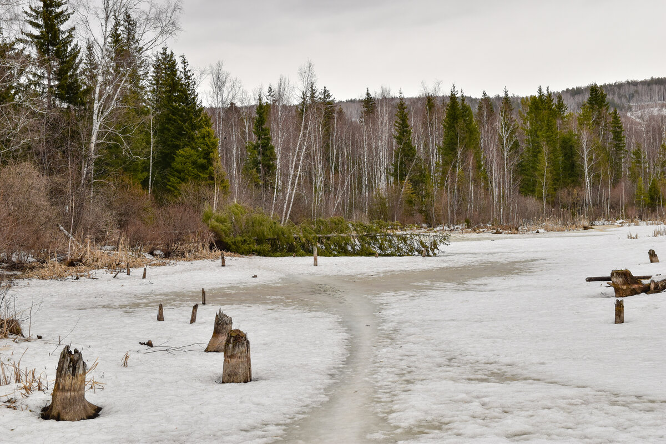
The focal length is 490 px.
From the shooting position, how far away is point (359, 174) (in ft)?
217

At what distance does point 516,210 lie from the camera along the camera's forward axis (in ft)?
152

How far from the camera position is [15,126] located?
20.2 metres

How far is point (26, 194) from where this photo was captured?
16016 mm

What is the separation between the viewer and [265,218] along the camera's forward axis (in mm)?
24766

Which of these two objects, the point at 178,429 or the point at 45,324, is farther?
the point at 45,324

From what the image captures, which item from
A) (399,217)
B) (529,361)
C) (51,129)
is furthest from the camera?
(399,217)

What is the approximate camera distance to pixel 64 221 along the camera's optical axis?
18531mm

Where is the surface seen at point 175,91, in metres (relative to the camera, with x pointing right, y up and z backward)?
(-12.85, 10.59, -39.53)

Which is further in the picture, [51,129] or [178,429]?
[51,129]

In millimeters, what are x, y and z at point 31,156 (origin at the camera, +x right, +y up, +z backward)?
(-14745, 3221, -23781)

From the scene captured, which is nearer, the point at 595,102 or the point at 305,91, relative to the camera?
the point at 305,91

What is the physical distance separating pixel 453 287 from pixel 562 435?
9370 mm

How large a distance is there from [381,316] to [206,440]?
245 inches

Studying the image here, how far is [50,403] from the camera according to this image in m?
4.78

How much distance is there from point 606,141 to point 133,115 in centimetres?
6087

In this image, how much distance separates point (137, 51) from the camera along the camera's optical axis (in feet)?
73.9

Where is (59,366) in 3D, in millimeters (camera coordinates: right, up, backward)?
(-2573, -1358, -4562)

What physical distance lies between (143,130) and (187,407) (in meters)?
37.3

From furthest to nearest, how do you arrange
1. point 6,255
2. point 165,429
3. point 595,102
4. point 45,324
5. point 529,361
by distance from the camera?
point 595,102, point 6,255, point 45,324, point 529,361, point 165,429

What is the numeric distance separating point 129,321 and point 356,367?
197 inches

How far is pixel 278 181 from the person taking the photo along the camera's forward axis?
128 feet

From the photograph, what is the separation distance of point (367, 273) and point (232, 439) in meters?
13.5
